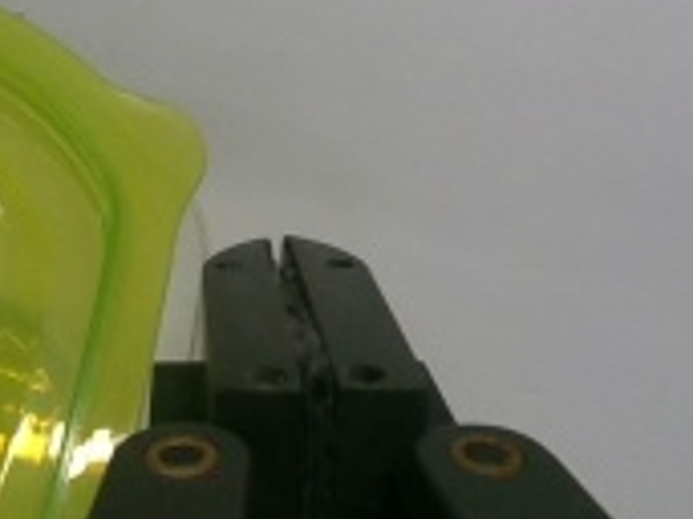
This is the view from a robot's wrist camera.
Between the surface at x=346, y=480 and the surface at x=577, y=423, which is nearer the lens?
the surface at x=346, y=480

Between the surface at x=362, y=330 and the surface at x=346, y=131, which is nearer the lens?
the surface at x=362, y=330

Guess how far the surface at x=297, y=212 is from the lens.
7.1 in

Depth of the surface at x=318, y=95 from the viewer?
7.6 in

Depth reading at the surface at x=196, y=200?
6.9 in

